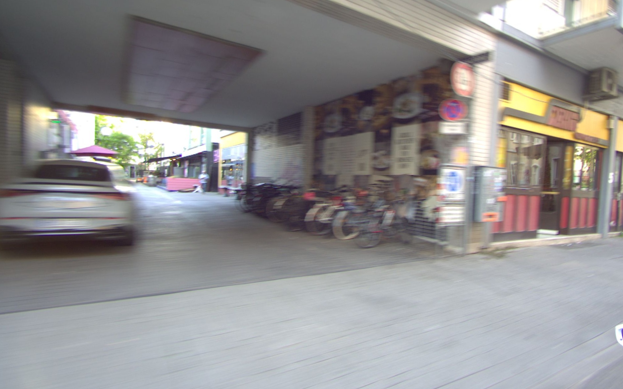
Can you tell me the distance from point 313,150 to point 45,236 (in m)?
8.62

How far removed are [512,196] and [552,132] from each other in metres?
2.15

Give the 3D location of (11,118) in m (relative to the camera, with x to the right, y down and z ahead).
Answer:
(-7.34, -1.78, 8.09)

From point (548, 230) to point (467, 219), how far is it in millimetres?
4260

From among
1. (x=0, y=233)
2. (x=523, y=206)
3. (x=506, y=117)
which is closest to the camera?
(x=0, y=233)

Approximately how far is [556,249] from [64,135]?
71.0 ft

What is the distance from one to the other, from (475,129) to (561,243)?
440cm

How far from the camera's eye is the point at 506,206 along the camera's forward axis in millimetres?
7596

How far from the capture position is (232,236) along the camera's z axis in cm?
704

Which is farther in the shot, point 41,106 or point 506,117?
point 41,106

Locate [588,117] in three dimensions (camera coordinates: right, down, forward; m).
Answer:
(7.86, -2.09, 9.24)

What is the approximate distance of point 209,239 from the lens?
6681 mm

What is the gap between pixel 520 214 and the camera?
7912mm

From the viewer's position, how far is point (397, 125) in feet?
27.7

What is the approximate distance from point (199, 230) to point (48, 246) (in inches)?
127

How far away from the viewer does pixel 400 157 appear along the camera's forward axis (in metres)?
8.32

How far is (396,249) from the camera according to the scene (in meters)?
6.49

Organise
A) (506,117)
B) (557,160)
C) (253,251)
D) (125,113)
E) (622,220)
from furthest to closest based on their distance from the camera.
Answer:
(125,113) → (622,220) → (557,160) → (506,117) → (253,251)

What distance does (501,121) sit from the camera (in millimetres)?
7107

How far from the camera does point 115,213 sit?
4920 millimetres

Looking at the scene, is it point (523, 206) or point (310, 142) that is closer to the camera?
point (523, 206)

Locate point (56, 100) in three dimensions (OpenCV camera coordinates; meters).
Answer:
(-10.30, -3.66, 13.34)

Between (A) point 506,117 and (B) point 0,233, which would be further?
(A) point 506,117
